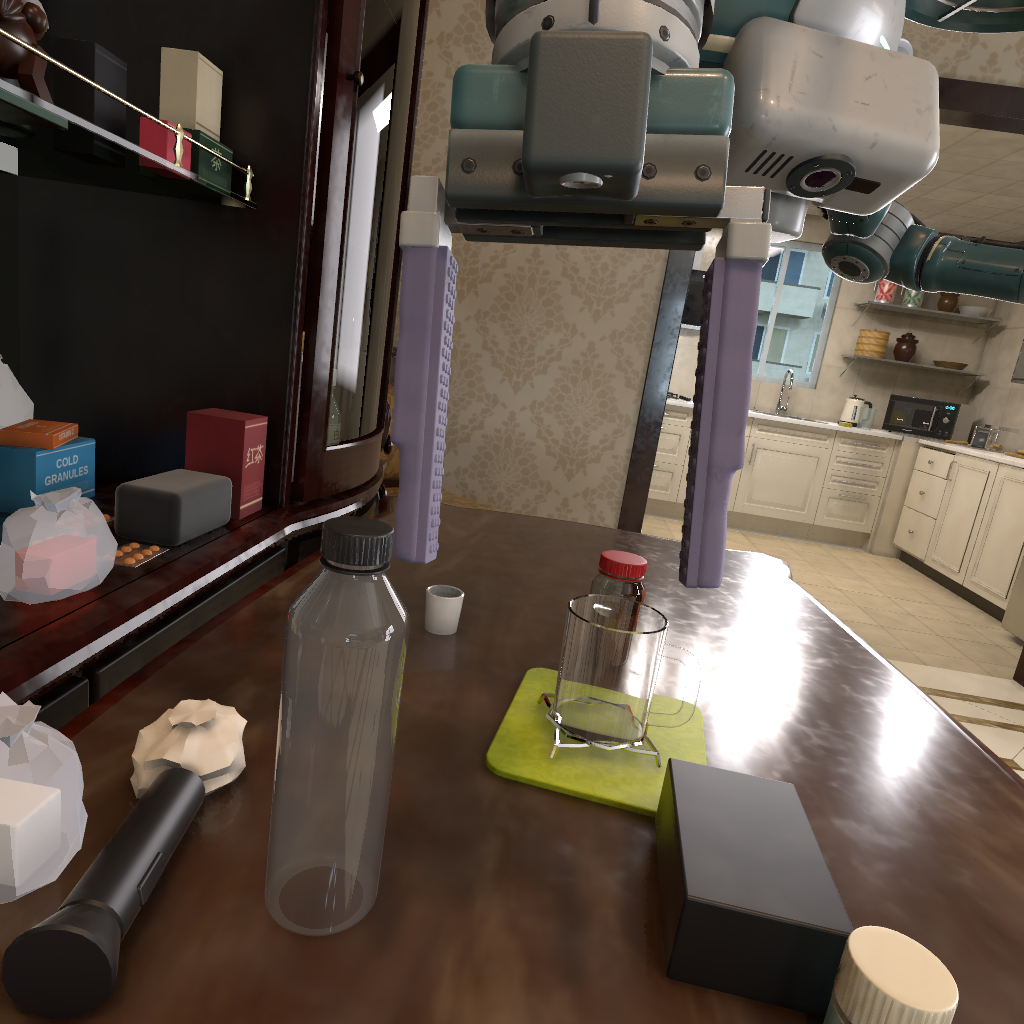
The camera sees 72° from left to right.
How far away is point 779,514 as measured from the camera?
536.3 centimetres

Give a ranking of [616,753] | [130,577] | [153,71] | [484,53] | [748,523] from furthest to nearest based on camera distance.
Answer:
1. [748,523]
2. [484,53]
3. [153,71]
4. [130,577]
5. [616,753]

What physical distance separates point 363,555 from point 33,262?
104.1 cm

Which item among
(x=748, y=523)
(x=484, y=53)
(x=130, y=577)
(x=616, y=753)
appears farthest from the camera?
(x=748, y=523)

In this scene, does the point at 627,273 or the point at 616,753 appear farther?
the point at 627,273

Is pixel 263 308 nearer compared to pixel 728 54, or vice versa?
pixel 728 54

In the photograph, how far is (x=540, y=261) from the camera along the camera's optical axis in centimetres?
281.8

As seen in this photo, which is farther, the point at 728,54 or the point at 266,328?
the point at 266,328

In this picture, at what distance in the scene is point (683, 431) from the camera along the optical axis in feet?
17.35

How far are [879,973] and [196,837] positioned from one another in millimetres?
386

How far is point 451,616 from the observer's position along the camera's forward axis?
2.608 feet

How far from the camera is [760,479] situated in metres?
5.32

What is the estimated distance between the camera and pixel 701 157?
7.81 inches

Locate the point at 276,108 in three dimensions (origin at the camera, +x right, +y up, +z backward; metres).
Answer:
(-0.330, 0.566, -0.983)

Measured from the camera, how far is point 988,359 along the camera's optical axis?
5454 millimetres

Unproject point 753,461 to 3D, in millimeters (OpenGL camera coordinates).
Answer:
(1824, 381, -5294)

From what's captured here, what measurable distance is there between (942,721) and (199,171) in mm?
1119

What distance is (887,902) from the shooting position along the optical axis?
1.562 ft

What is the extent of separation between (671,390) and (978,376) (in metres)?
2.39

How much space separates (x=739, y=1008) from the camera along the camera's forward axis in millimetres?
378

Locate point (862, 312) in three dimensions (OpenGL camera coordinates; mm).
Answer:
(2775, 1579, -5549)

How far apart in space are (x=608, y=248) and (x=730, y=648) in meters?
2.26

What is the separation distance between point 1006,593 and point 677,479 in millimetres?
2204
